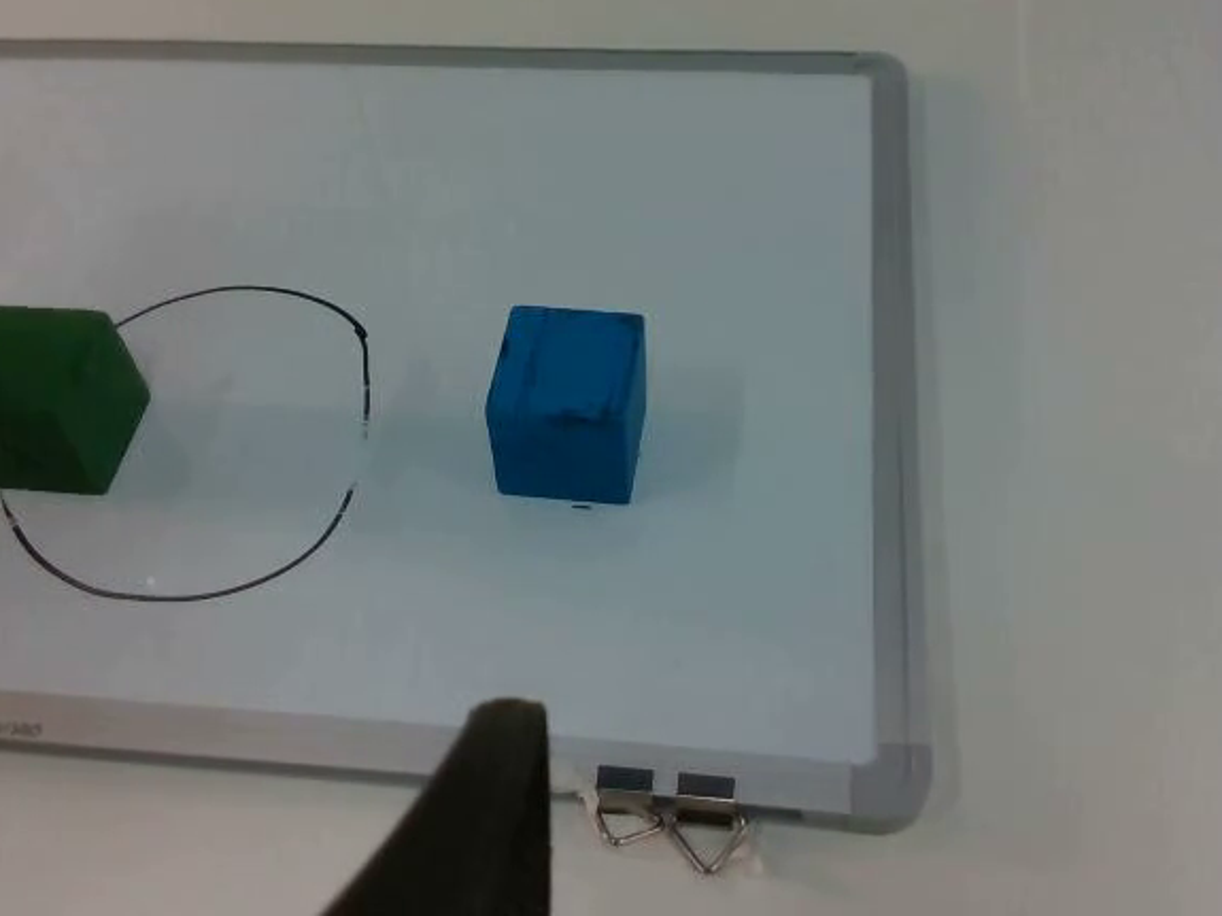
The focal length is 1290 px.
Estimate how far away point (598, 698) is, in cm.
41.5
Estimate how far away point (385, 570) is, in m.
0.45
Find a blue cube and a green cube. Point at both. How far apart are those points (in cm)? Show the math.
Blue cube: at (570, 389), depth ≈ 43.2 cm
Green cube: at (41, 396), depth ≈ 44.7 cm
Offset in the image plane ≈ 18.1 cm
Depth offset = 44.7 − 43.2 = 1.5 cm
Distance = √(offset in the image plane² + depth offset²) = √(18.1² + 1.5²) = 18.2 cm
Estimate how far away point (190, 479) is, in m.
0.48
